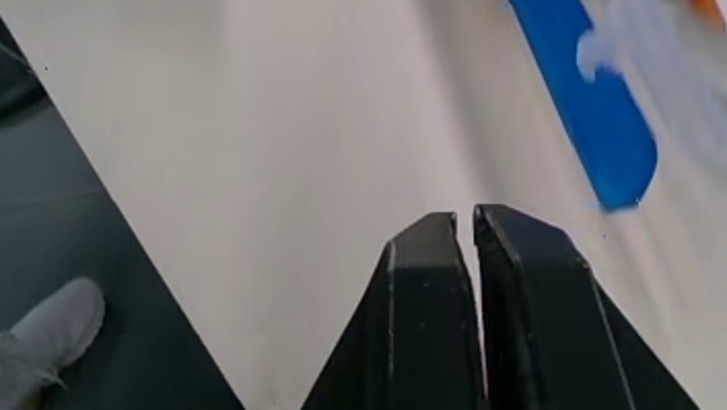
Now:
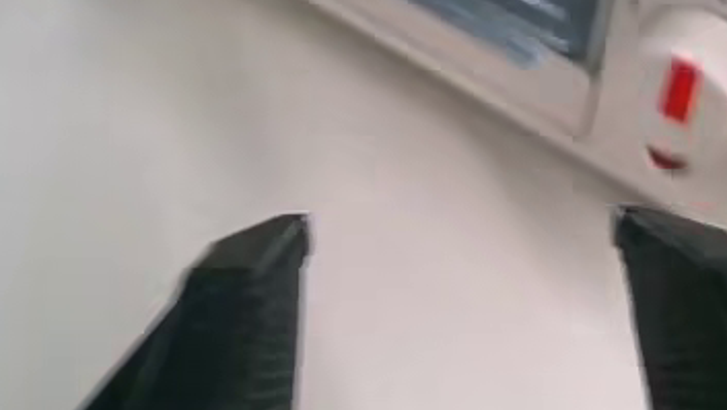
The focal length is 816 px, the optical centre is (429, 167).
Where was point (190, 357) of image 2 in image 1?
on the gripper
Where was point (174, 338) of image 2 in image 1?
on the gripper
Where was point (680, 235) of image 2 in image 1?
on the gripper
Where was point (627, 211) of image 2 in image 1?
on the gripper
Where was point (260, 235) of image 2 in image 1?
on the gripper
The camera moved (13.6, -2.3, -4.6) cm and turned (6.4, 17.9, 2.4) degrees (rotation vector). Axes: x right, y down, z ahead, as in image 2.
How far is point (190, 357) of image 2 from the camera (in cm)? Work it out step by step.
In image 1: it moves with the camera, so can't triangulate
Estimated depth ≈ 6.7 cm
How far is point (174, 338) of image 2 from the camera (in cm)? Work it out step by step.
In image 1: it moves with the camera, so can't triangulate
Estimated depth ≈ 6.9 cm
